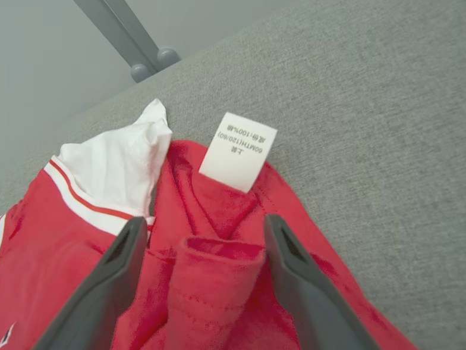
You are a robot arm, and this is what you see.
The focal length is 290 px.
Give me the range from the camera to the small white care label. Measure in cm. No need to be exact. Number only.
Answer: 14
